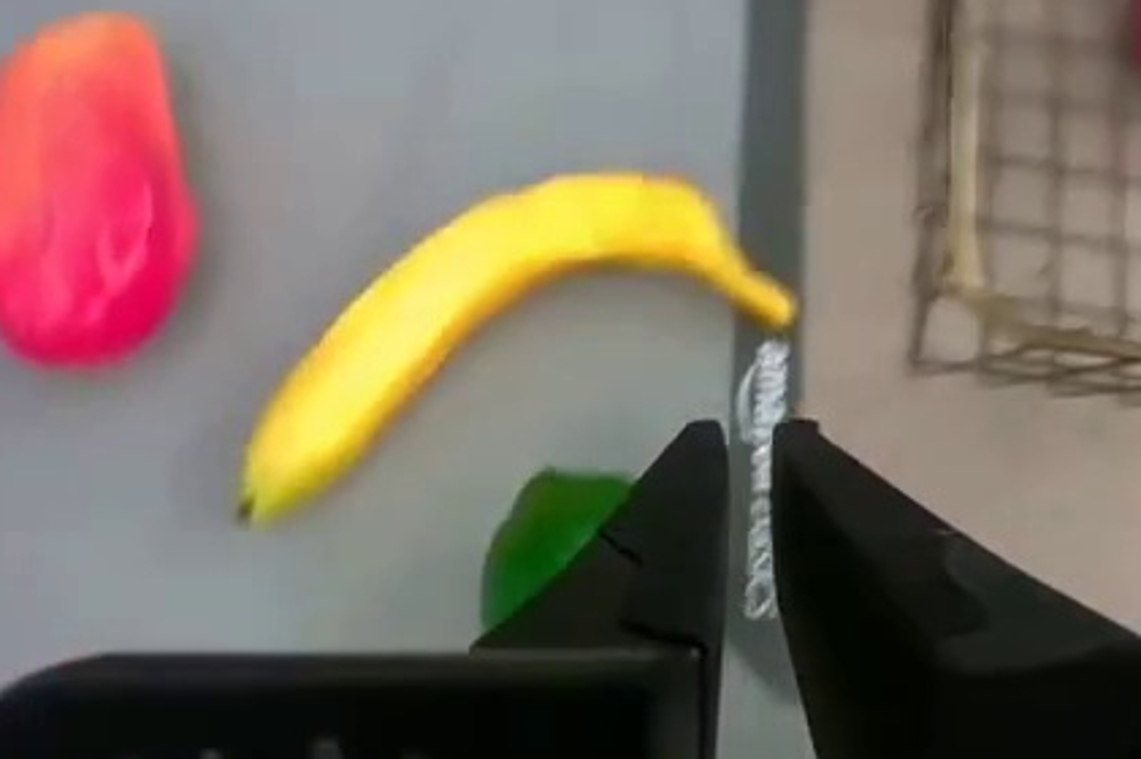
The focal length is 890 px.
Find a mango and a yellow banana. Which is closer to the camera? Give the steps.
Mango: pixel (79, 215), depth ≈ 26.0 cm
Yellow banana: pixel (592, 218), depth ≈ 29.2 cm
Comparison: 26.0 < 29.2
Answer: mango
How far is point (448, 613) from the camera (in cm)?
28.1
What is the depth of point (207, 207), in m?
0.315
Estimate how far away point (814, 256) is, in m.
0.326
